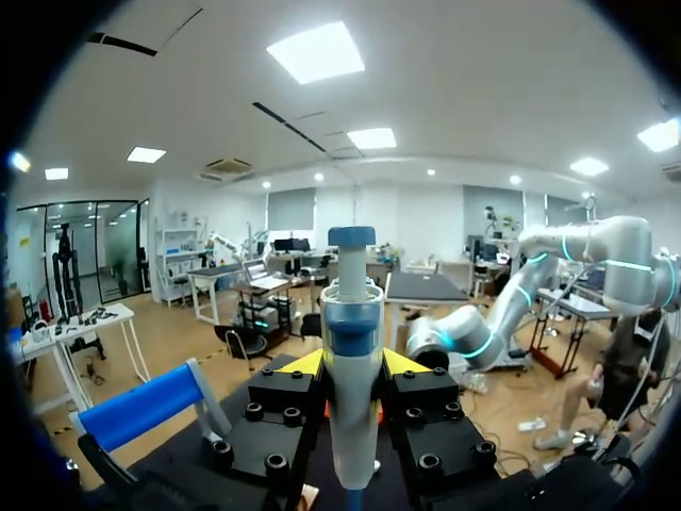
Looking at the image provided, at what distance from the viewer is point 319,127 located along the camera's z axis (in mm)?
2441

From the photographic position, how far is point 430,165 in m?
3.58

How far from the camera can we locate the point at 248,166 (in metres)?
3.67

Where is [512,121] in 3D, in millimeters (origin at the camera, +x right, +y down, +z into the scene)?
(1825, -1652, 1684)

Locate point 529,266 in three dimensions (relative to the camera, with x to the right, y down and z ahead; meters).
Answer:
(0.538, 0.000, 0.533)

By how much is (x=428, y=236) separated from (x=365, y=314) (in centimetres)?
517.8

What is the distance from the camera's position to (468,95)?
4.844 ft

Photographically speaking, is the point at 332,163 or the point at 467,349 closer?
the point at 467,349

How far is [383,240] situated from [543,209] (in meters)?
4.22

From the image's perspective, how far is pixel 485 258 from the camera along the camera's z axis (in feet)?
14.37

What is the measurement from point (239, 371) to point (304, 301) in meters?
2.21

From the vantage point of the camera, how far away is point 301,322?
3069 millimetres

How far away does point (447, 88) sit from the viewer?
4.789ft

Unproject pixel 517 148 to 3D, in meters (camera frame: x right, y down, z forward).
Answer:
(2.402, -1.718, 2.288)

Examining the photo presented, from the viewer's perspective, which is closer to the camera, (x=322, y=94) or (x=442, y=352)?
(x=442, y=352)

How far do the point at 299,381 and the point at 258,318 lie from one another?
2.76m

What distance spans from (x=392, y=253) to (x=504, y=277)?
2380 mm

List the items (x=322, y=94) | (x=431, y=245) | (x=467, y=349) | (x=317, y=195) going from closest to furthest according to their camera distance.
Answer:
1. (x=467, y=349)
2. (x=322, y=94)
3. (x=431, y=245)
4. (x=317, y=195)

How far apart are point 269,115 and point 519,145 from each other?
10.745ft

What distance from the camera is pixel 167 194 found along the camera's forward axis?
3.24 metres

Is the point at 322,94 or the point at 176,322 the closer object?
the point at 322,94

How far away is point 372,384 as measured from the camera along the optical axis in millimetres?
91

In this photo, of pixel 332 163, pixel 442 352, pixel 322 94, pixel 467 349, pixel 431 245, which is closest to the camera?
pixel 442 352
